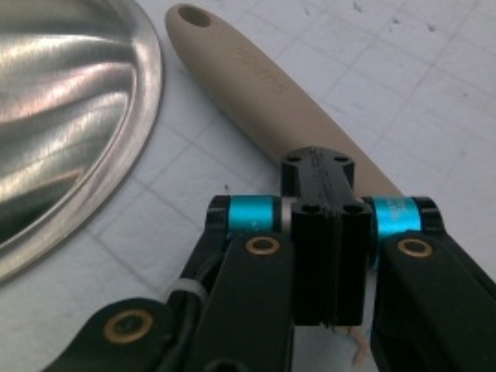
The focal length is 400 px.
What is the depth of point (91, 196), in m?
0.12
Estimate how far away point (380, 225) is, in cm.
7.6
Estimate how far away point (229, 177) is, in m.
0.12
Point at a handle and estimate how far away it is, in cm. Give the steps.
Position in the image: (257, 94)
Endpoints: (251, 136), (299, 88)
Span in the image = sqrt((299 - 251)^2 + (136 - 88)^2) = 68 px
Real span: about 1.9 cm
Depth = focal length * real span / span in the image = 400 * 1.9 / 68 = 11.2 cm
